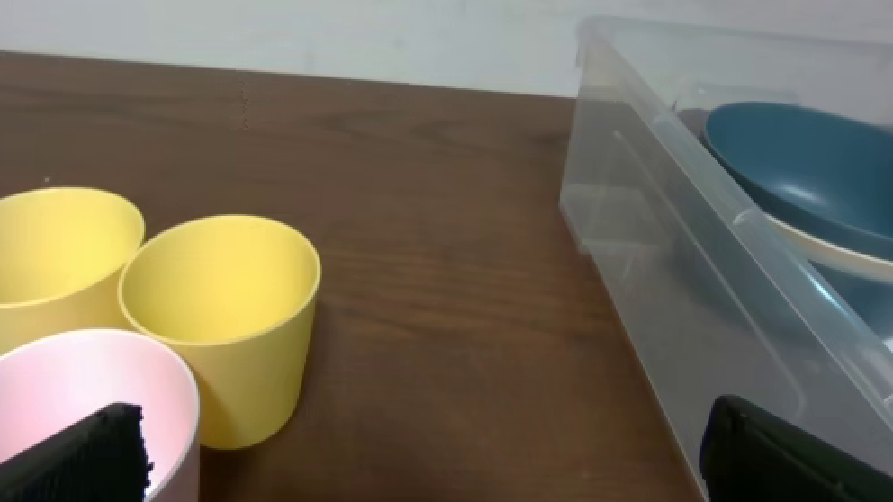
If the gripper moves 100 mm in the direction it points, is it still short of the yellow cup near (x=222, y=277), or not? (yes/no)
Yes

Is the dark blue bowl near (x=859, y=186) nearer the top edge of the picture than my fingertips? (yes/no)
Yes.

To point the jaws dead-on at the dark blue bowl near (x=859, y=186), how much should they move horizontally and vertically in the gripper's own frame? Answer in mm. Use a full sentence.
Aligning the claw with the dark blue bowl near (x=859, y=186) in the gripper's own frame takes 307 mm to the right and 79 mm down.

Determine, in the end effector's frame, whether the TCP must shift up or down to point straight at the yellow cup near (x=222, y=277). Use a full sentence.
To aim directly at the yellow cup near (x=222, y=277), the end effector must shift, in its own frame, down.

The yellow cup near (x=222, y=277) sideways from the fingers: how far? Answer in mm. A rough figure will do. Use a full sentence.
The off-center distance of the yellow cup near (x=222, y=277) from the gripper centerline is 89 mm to the left.

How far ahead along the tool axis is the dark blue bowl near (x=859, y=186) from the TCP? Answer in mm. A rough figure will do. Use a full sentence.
In the gripper's forward direction, the gap from the tips to the dark blue bowl near (x=859, y=186) measures 299 mm.

